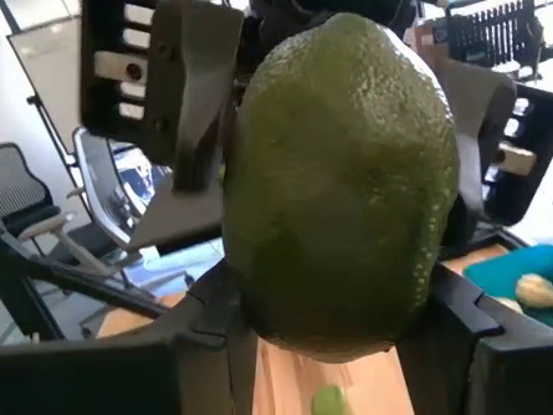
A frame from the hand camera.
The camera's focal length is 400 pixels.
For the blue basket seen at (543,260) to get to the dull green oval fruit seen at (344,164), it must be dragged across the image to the left.
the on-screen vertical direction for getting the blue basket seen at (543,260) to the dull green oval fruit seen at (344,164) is up
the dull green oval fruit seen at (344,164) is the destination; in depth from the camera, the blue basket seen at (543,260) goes closer
